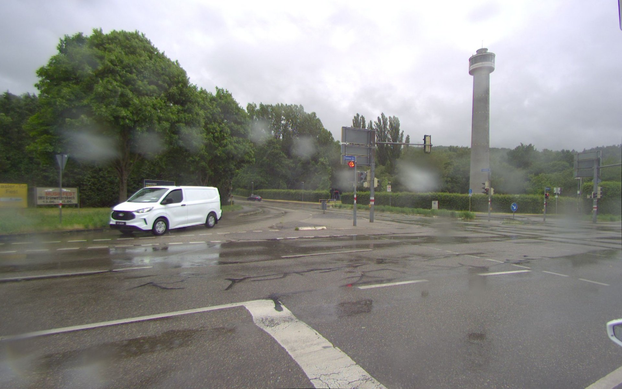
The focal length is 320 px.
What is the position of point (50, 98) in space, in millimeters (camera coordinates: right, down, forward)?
(-14682, -5273, 17800)

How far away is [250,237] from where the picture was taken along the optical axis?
38.4 ft

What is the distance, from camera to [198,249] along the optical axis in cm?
1470

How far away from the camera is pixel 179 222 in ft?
44.5

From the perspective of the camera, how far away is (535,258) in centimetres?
807

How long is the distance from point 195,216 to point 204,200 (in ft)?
3.01

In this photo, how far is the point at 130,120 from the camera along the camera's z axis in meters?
17.9

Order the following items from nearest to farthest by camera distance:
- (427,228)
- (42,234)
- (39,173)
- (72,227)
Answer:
(42,234), (72,227), (427,228), (39,173)

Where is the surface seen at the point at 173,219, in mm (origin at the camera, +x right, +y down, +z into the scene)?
(-5780, 895, 13146)

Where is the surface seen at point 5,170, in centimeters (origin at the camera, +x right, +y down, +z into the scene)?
(-3211, -268, 3334)

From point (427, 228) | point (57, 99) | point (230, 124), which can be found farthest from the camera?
point (230, 124)

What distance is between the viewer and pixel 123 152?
2067 cm

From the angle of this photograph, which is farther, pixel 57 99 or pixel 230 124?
pixel 230 124

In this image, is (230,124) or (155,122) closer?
(155,122)

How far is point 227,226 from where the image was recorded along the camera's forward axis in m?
15.1

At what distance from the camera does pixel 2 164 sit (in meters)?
33.1

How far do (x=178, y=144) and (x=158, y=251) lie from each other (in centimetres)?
1226

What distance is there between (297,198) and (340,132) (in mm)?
56200

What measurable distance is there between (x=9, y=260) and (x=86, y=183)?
20.6 metres

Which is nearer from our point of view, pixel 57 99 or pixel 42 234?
pixel 42 234

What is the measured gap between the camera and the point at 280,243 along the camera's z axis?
1503 cm

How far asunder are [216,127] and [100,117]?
11374mm

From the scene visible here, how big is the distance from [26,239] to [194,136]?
1724 cm
